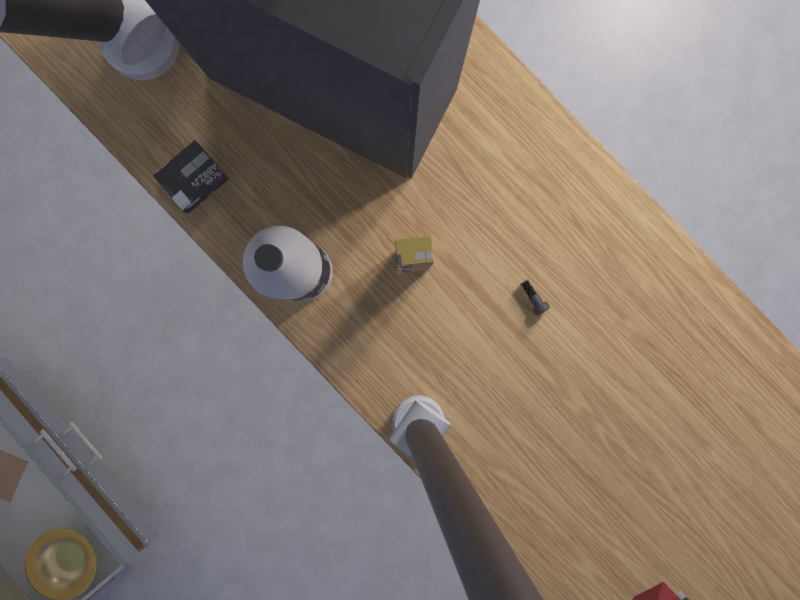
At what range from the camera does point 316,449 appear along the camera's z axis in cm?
207.4

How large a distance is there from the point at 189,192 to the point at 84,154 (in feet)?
3.81

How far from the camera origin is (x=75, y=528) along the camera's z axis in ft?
5.88

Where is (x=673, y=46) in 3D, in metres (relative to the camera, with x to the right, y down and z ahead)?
(0.770, -0.713, 2.090)

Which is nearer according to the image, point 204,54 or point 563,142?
point 204,54

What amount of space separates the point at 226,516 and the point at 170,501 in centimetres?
16.2

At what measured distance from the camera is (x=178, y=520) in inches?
81.53

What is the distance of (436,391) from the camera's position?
112.9 centimetres

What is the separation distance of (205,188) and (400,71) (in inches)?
20.87

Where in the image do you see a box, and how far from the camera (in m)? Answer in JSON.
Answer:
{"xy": [414, 254], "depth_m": 0.949}

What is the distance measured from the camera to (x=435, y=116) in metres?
0.99

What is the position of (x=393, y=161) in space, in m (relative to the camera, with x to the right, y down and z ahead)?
(-0.009, -0.196, 1.051)

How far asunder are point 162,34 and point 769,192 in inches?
67.54

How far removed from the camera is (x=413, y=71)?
0.66 meters

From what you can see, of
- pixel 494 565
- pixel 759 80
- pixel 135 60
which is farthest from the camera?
pixel 759 80

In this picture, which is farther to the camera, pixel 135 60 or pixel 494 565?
pixel 135 60

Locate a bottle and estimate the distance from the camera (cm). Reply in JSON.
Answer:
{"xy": [286, 265], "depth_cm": 84.9}

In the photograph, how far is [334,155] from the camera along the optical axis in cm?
113.4

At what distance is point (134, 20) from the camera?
39.10 inches
